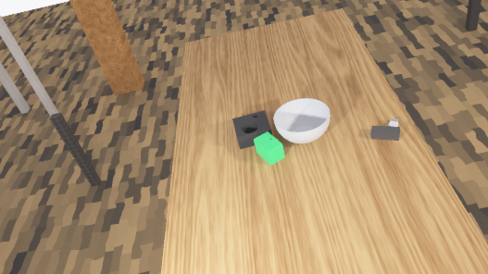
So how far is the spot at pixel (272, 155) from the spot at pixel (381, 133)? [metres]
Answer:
0.247 meters
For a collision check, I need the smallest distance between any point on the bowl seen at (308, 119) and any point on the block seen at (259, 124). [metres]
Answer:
0.014 meters
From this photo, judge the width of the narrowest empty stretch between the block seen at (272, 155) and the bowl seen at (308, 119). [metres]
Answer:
0.016 meters
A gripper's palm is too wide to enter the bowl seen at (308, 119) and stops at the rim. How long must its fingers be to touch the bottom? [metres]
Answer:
0.059 meters
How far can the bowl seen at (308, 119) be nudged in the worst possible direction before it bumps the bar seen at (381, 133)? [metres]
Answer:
0.095 meters
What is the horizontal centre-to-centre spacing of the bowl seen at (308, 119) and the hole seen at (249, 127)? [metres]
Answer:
0.128 meters
